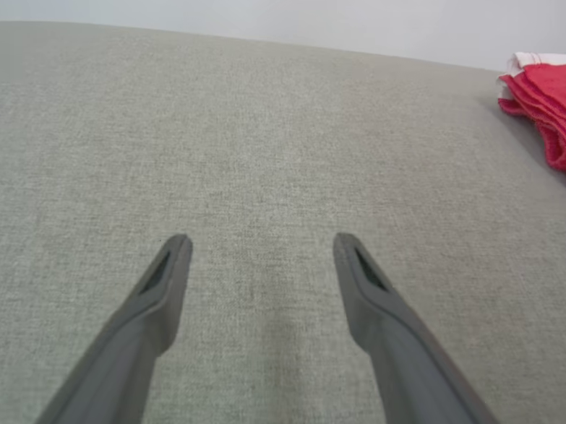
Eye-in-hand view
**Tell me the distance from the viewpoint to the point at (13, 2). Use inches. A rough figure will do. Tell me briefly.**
Around 19 inches.

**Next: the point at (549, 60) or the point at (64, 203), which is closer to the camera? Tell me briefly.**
Going with the point at (64, 203).

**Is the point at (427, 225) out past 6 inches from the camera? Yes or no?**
Yes.

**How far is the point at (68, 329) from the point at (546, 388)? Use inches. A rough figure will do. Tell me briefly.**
I'd say 8 inches.

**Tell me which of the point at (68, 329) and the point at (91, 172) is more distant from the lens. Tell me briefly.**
Looks like the point at (91, 172).

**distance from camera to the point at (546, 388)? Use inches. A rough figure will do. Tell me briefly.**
6 inches, roughly.

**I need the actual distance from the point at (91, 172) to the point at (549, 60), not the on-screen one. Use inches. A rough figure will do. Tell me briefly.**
roughly 13 inches

